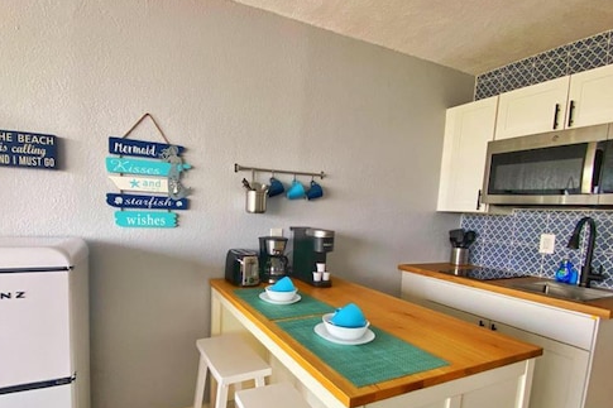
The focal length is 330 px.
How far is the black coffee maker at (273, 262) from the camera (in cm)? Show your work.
Endpoints: (273, 235), (272, 282)
True size ~ 26.5 cm
Apparent size = sqrt((273 - 272)**2 + (282 - 235)**2) = 47 px
Distance from the camera = focal length * true size / apparent size = 330 * 26.5 / 47 = 186.1 cm
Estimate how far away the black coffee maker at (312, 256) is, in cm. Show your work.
Endpoints: (312, 227), (312, 285)
True size ~ 33.0 cm
Apparent size = 285 - 227 = 58 px
Distance from the camera = focal length * true size / apparent size = 330 * 33.0 / 58 = 187.8 cm
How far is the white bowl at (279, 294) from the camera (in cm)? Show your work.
Endpoints: (265, 292), (297, 295)
True size ~ 14.8 cm
Apparent size = sqrt((297 - 265)**2 + (295 - 292)**2) = 32 px
Distance from the camera = focal length * true size / apparent size = 330 * 14.8 / 32 = 152.6 cm
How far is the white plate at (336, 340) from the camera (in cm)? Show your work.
Endpoints: (313, 331), (374, 339)
True size ~ 20.6 cm
Apparent size = sqrt((374 - 313)**2 + (339 - 331)**2) = 62 px
Distance from the camera = focal length * true size / apparent size = 330 * 20.6 / 62 = 109.6 cm
